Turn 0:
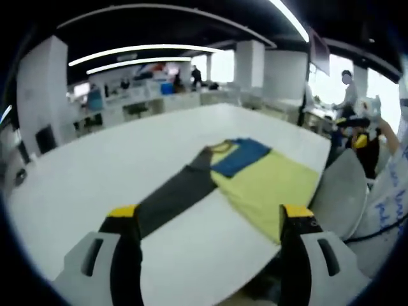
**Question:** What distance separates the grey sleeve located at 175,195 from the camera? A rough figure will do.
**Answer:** About 0.4 metres from the camera.

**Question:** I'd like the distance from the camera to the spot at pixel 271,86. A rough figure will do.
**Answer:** About 4.6 metres.

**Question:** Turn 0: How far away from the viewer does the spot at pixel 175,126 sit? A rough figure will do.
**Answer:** It's about 0.8 metres away.

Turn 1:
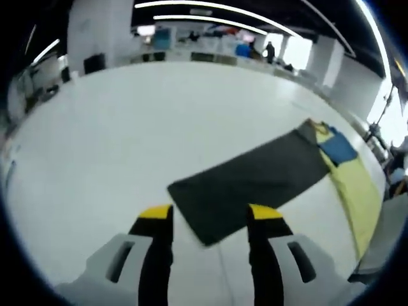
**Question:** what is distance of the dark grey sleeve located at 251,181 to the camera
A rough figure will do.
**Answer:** 0.2 metres or so.

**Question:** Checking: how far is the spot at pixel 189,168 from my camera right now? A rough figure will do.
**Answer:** Roughly 0.2 metres.

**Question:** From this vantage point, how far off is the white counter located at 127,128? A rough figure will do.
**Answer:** 0.2 metres from the camera.

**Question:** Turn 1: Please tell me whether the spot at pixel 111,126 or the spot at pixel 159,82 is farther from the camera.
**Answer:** The spot at pixel 159,82 is deeper.

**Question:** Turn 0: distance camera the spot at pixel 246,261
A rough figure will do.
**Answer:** Roughly 0.2 metres from the viewpoint.

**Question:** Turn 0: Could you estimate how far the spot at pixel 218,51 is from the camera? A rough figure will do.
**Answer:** Somewhere near 5.1 metres.

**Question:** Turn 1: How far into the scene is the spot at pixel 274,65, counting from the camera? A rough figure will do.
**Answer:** About 2.1 metres from the camera.

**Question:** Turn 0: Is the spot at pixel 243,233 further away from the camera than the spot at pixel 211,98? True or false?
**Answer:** False

